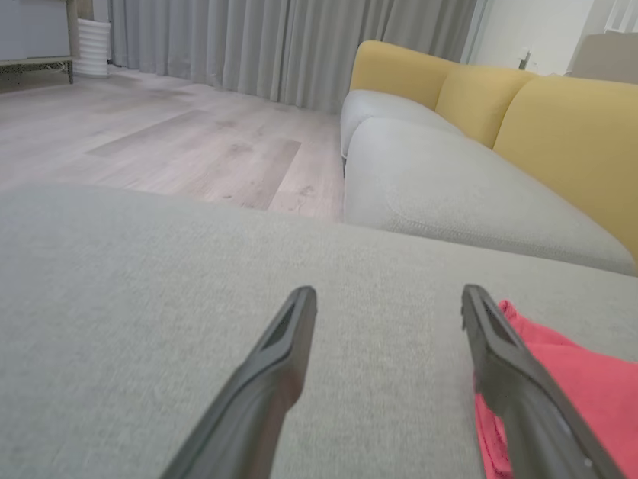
the spot at (84, 20) observed depth (meters): 2.75
the spot at (457, 451) or the spot at (431, 32) nearer camera: spot at (457, 451)
depth to the spot at (363, 422) (meters): 0.20
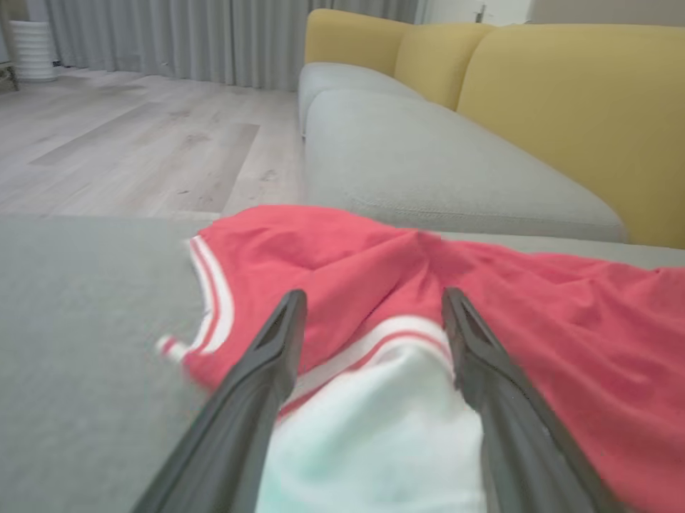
the spot at (618, 473) observed depth (meters): 0.13
the spot at (548, 350) or the spot at (191, 312) nearer camera: spot at (548, 350)
depth to the spot at (205, 250) (meters): 0.26
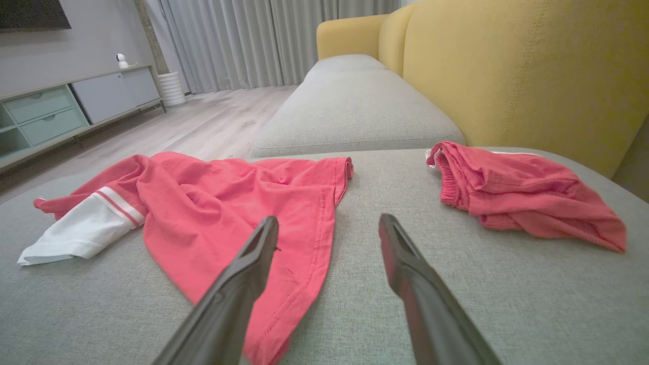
the spot at (343, 75) observed depth (meters): 1.21
the spot at (300, 343) or the spot at (383, 45) nearer camera: spot at (300, 343)
depth to the spot at (444, 61) (meters): 0.78
